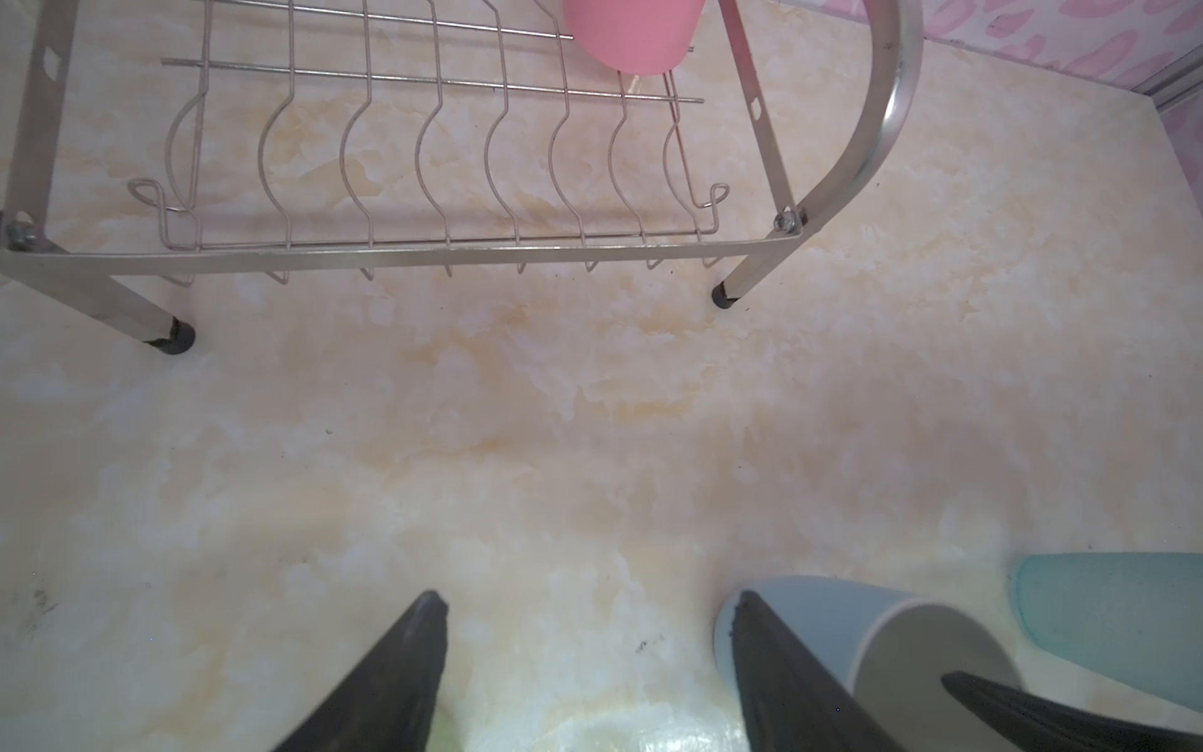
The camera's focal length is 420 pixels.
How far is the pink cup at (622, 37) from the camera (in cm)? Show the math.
Real span: about 6.7 cm
Edge pixels: (574, 37), (692, 37)
Apparent span = 692 - 574 = 118 px
Depth = focal length * real span / apparent span = 420 * 6.7 / 118 = 23.8 cm
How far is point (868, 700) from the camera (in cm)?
20.4
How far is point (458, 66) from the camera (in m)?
0.284
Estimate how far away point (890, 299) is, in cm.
32.2
